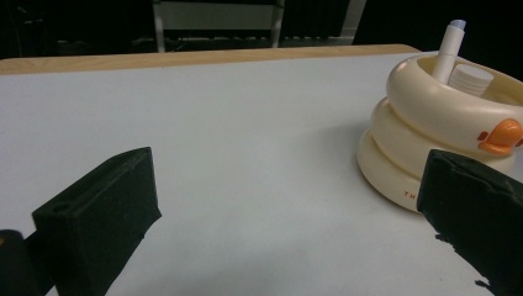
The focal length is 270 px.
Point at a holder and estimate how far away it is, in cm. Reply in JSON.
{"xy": [442, 132], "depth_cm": 16.9}
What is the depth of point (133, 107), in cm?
27.4
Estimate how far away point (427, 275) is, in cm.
17.5
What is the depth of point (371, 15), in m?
1.40
